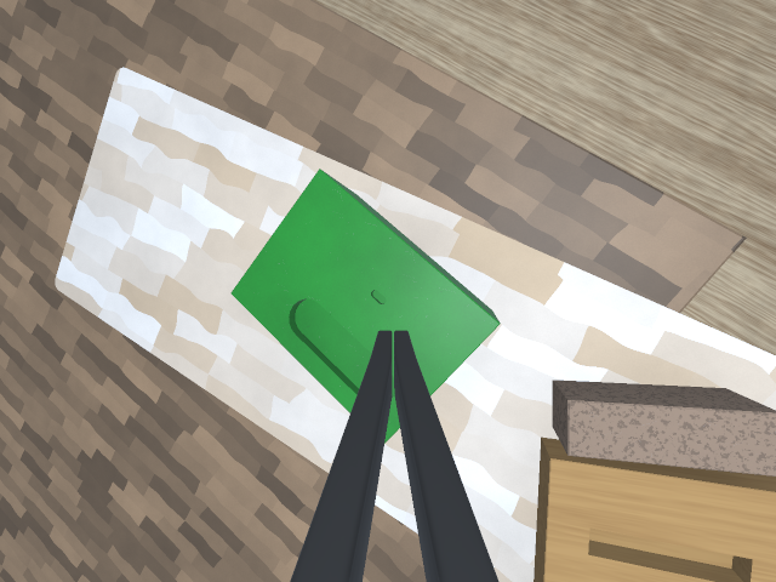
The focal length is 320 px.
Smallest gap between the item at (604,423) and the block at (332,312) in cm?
5.7

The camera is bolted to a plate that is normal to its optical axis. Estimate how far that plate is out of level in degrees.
15

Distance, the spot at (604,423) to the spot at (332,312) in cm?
15.6

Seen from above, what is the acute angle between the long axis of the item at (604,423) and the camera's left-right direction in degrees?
2

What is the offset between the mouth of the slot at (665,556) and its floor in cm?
1.2

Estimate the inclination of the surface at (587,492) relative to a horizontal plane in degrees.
0

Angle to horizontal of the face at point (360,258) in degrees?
0

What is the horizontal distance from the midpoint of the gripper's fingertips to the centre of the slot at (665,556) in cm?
18.2

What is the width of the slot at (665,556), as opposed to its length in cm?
1.6

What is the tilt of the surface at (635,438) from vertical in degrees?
90

